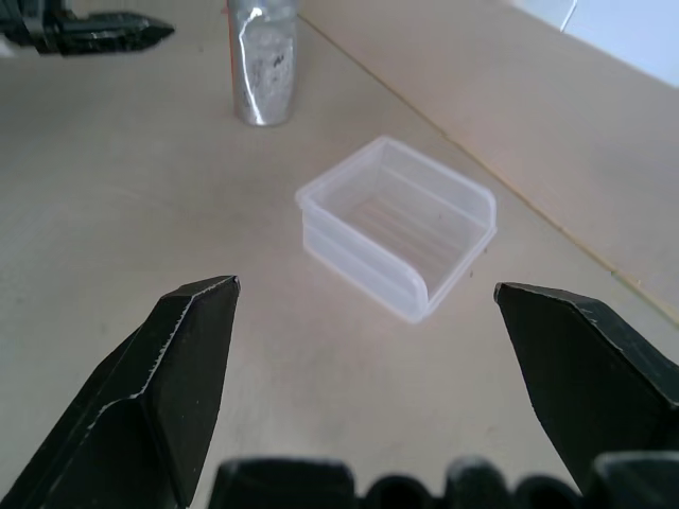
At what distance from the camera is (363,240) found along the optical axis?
25.7 centimetres

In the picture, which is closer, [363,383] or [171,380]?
[171,380]

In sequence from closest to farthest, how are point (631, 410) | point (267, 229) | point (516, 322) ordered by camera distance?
1. point (631, 410)
2. point (516, 322)
3. point (267, 229)

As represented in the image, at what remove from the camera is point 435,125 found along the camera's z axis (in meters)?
0.424

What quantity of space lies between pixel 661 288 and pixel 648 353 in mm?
315

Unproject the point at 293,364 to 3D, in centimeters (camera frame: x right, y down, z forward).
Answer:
(-2.3, 6.2, 23.2)

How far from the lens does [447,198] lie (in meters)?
0.335

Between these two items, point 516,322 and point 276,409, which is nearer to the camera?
point 516,322

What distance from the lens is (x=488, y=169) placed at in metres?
0.386

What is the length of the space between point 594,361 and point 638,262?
324mm

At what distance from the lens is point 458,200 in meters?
0.328

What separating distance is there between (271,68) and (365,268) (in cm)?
18.7

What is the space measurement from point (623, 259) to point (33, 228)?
429 mm

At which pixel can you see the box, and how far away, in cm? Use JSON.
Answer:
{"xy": [399, 224], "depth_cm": 31.8}

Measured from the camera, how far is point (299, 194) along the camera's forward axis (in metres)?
0.287

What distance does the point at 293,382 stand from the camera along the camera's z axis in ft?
0.739

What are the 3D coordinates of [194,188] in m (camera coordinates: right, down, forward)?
(-0.105, -0.049, 0.315)

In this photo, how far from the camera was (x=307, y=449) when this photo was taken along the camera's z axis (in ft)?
0.666
